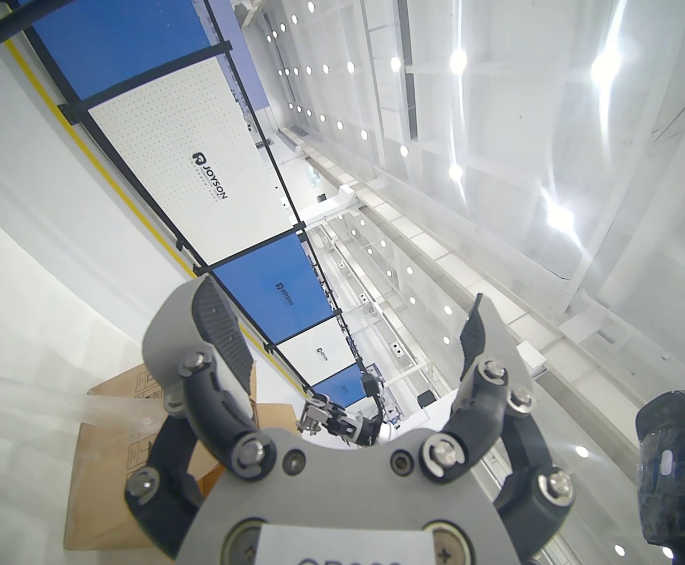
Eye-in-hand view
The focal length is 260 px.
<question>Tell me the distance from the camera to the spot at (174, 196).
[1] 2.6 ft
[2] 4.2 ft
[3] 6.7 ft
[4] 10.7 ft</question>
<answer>3</answer>
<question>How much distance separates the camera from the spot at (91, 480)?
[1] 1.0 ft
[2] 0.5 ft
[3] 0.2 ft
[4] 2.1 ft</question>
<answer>1</answer>
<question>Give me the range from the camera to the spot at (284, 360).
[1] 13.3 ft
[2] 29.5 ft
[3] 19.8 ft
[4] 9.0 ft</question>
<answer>1</answer>
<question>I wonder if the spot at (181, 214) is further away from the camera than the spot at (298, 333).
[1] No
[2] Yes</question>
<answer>1</answer>
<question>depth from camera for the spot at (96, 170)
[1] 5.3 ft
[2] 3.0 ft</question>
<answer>1</answer>
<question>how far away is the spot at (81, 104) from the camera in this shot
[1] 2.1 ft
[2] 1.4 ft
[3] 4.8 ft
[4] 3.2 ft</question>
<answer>3</answer>
